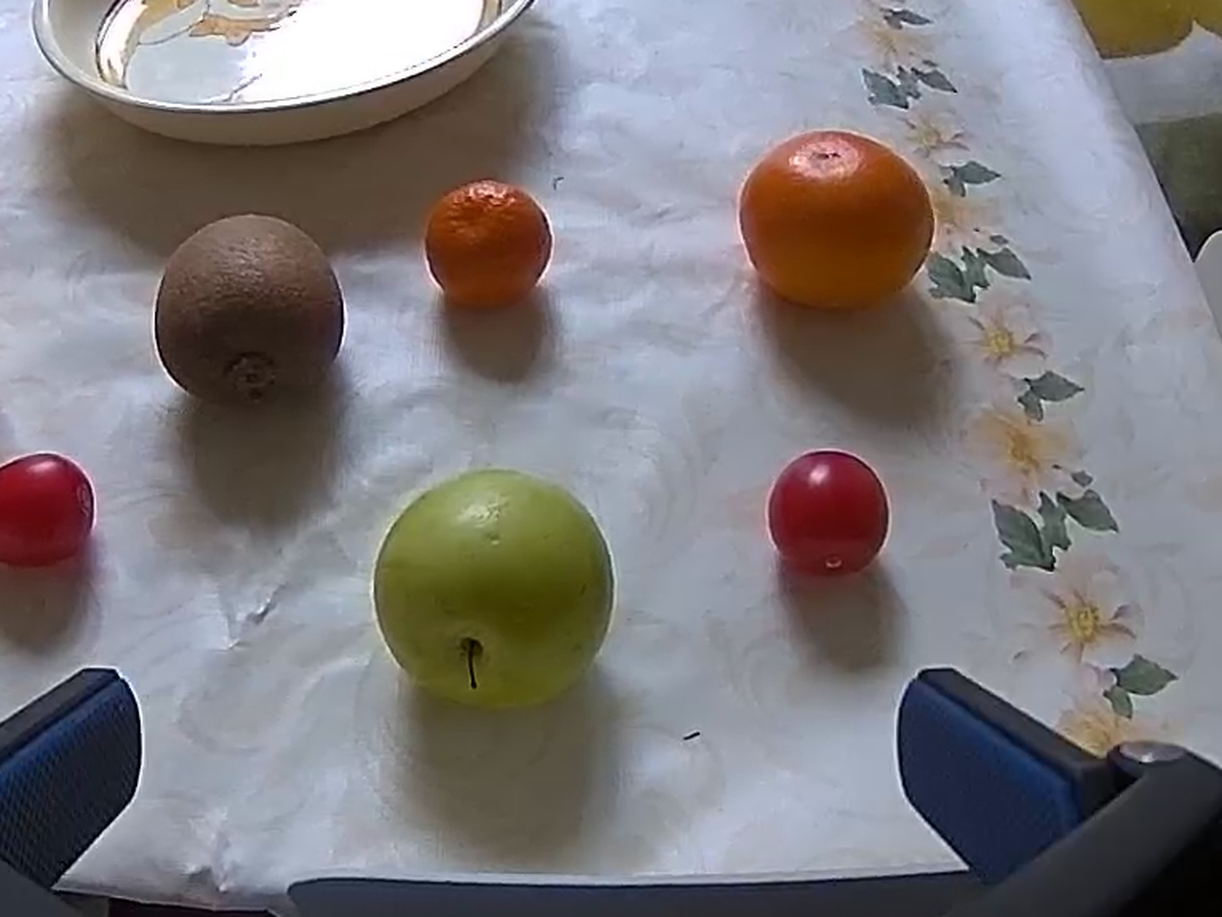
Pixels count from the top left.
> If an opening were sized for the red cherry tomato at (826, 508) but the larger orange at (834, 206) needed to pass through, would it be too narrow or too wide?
too narrow
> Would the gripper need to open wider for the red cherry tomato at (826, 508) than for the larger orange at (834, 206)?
no
